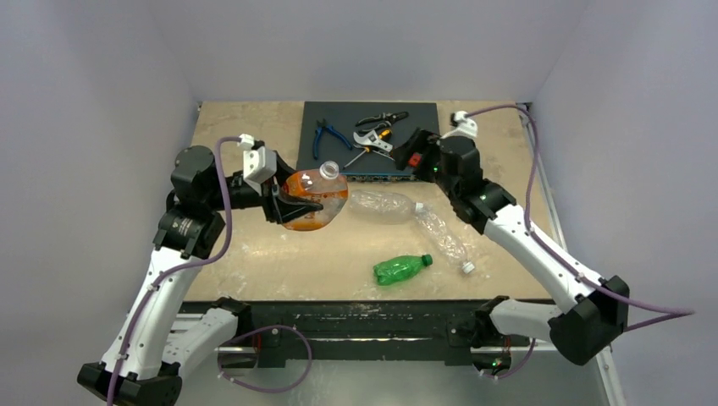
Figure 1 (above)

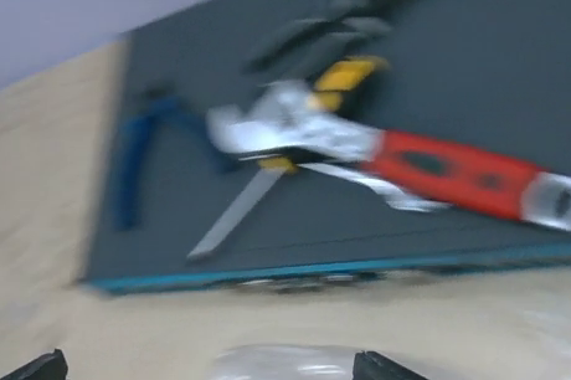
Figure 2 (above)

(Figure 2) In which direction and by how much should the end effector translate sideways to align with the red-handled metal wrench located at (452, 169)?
Just about 14.5 centimeters to the right.
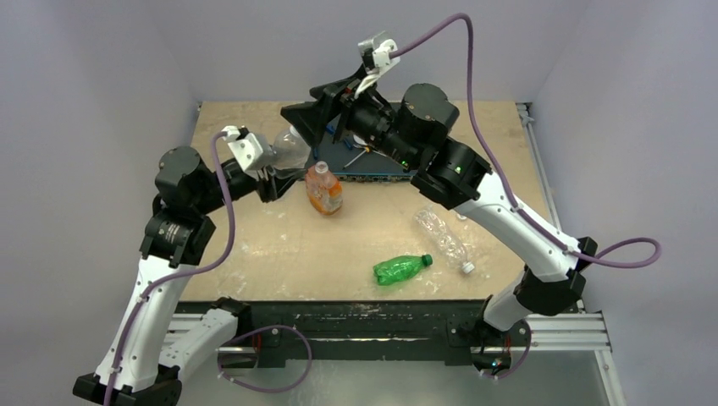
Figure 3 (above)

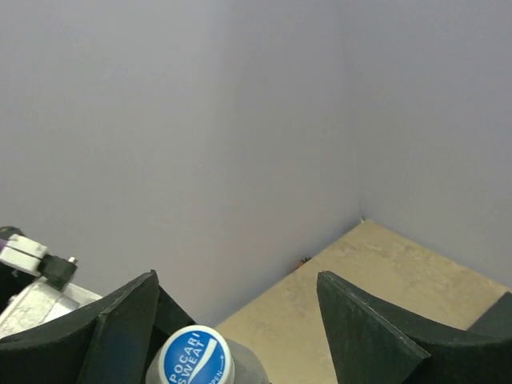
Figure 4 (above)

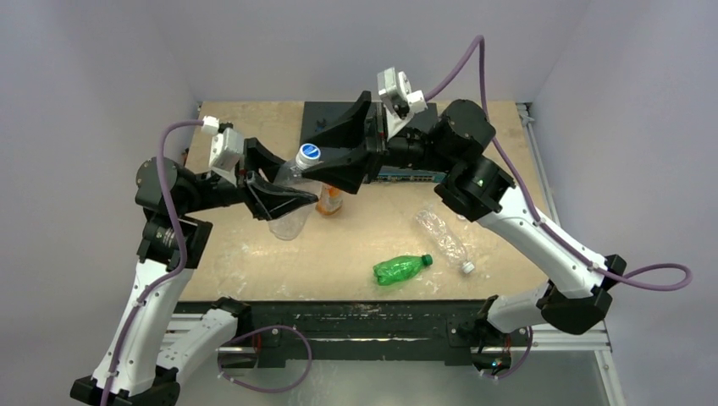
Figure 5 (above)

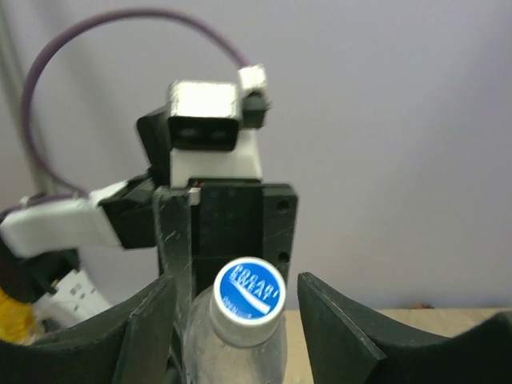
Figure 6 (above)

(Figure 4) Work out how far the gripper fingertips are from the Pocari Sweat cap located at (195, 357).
Roughly 3.4 centimeters.
